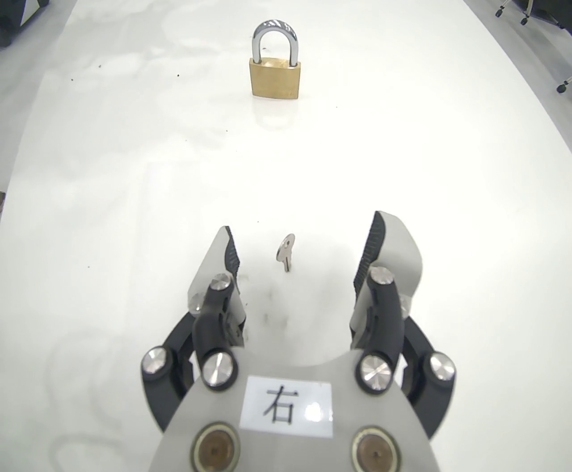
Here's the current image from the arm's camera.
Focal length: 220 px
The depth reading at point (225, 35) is 235 mm.
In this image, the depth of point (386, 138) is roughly 202 mm.
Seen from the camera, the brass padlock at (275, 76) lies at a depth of 188 mm.
